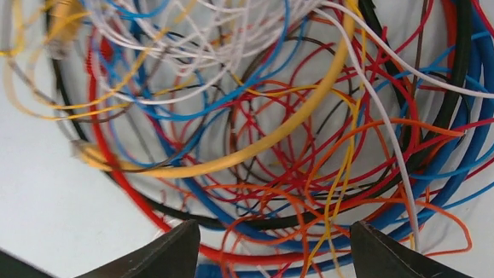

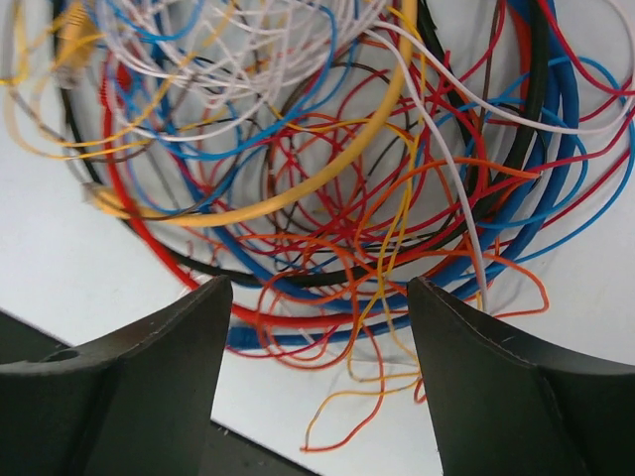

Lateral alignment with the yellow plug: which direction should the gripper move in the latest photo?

left

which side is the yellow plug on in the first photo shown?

left

